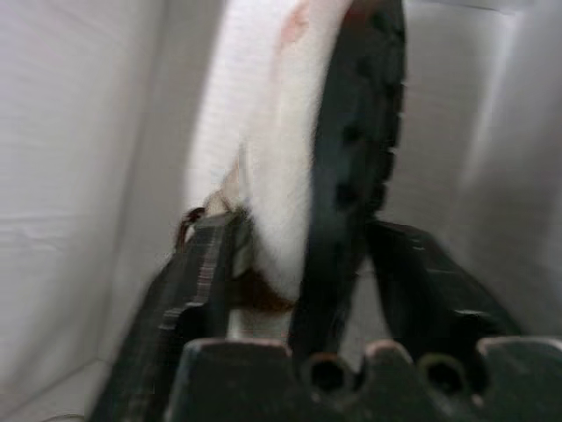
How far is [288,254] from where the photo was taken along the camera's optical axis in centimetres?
8.6

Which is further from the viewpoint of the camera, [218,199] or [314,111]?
[218,199]

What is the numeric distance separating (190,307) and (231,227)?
0.03 metres

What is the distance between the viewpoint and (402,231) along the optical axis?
8.8 cm

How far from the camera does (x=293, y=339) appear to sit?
3.40 inches

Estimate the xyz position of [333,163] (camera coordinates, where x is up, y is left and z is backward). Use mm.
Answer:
(10, -12, -78)

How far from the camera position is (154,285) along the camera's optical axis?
2.74 inches

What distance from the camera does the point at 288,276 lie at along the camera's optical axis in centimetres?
8.6

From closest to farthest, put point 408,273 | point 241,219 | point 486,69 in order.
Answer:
1. point 408,273
2. point 241,219
3. point 486,69

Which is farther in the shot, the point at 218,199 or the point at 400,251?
the point at 218,199

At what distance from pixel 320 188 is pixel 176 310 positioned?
1.56 inches

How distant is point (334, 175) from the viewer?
78 millimetres

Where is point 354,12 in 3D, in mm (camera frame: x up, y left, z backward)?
(45, -18, -80)

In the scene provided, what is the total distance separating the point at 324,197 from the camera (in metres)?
0.08

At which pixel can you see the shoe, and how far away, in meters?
[271, 133], 0.088 meters

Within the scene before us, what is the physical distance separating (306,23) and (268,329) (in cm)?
7.7

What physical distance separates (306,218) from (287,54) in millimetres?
41

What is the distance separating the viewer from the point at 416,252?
7.8cm
